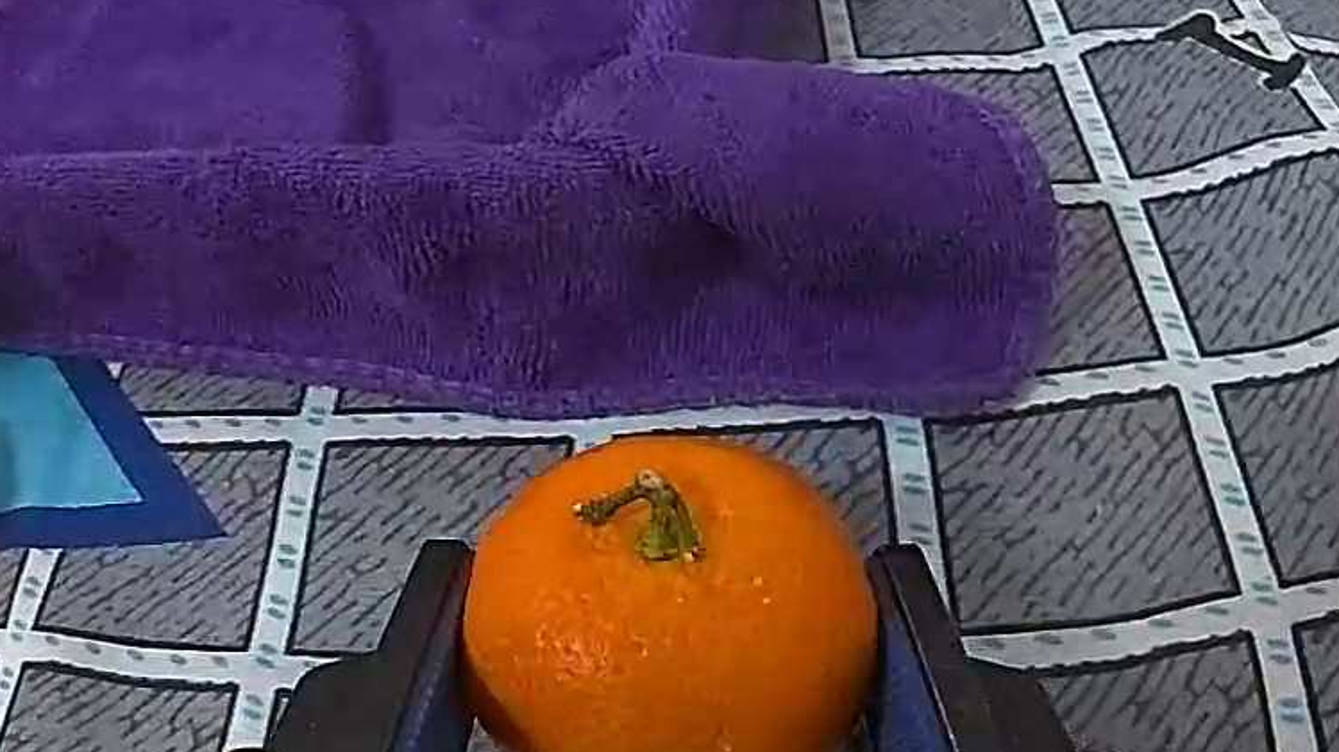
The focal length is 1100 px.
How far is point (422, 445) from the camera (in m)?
0.15
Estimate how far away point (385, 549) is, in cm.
14.2
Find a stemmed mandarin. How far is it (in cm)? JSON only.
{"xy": [673, 651], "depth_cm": 9.2}
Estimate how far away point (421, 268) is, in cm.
14.4
